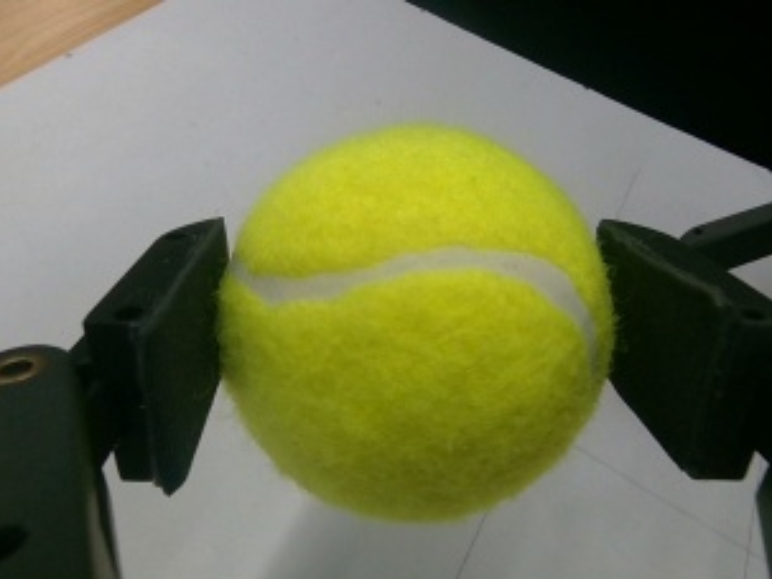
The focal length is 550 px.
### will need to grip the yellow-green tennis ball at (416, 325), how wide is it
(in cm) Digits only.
6.5

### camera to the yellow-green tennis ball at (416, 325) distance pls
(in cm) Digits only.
7.9

